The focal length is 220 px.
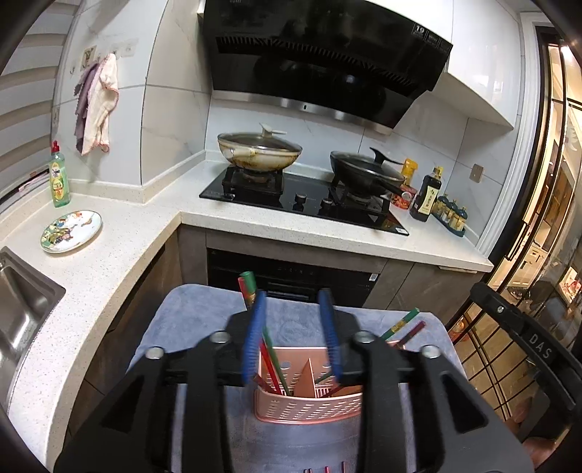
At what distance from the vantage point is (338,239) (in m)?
0.64

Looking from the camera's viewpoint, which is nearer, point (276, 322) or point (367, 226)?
point (276, 322)

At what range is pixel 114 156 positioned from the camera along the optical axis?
0.49 m

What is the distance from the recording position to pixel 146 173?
1.845 feet

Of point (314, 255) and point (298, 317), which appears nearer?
point (298, 317)

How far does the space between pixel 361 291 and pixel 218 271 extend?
1.685ft

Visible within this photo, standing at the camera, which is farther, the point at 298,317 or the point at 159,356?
the point at 298,317

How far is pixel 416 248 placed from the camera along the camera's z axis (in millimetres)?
696

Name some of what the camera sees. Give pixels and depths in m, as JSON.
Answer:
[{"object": "pink holder", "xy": [309, 404], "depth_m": 0.193}]

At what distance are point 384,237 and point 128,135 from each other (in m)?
0.87

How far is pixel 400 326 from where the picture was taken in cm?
21.9

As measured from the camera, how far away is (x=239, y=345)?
0.08 m

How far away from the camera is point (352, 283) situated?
2.483ft

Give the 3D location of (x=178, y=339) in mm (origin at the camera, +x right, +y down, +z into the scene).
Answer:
(-206, 188, 337)

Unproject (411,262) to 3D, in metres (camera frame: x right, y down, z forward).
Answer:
(0.427, 0.096, 0.715)

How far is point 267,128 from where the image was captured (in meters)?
0.71

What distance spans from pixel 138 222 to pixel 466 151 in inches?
62.92

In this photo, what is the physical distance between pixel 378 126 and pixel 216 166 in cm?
81.0
